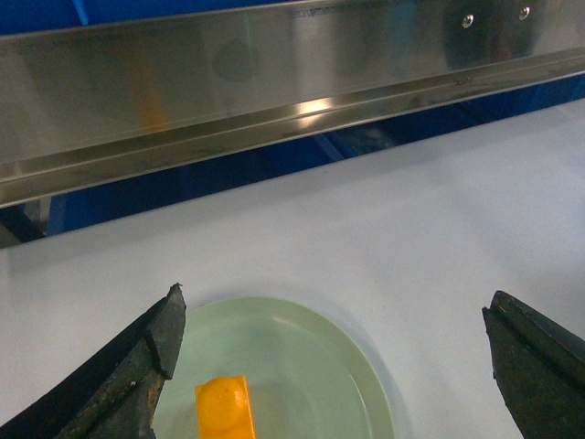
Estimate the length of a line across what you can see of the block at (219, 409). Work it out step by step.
Actual size ≈ 2.8 cm
Endpoints: (197, 412), (250, 406)
Apparent size = √((250 − 197)² + (412 − 406)²) = 53 px
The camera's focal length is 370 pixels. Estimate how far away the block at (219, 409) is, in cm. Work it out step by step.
Distance from the camera = focal length × actual size / apparent size = 370 × 2.8 / 53 = 19.5 cm
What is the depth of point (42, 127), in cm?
21.6
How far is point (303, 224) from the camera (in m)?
0.344
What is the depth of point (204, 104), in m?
0.247
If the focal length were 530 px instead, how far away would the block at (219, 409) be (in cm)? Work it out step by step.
Distance from the camera = focal length × actual size / apparent size = 530 × 2.8 / 53 = 28.0 cm
